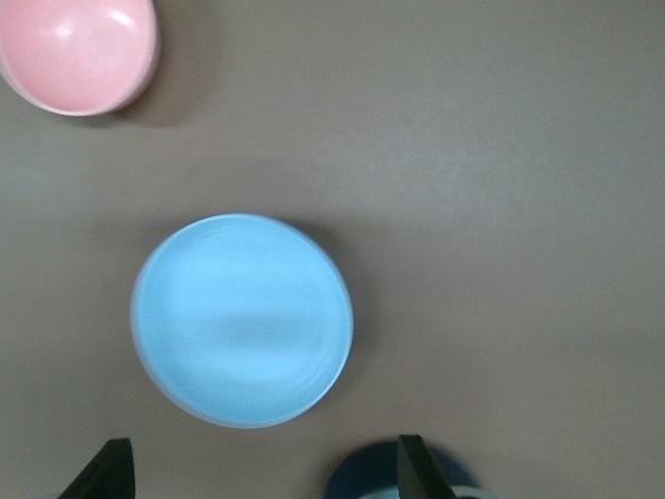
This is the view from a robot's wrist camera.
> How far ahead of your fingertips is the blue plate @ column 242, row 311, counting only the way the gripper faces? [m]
0.266
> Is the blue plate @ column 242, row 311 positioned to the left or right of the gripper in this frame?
left
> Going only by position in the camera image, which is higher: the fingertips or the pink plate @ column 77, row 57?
the pink plate @ column 77, row 57
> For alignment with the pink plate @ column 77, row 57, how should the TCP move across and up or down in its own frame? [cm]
left: 18.2 and up: 23.1
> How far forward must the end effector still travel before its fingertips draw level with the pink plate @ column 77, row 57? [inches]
10.4
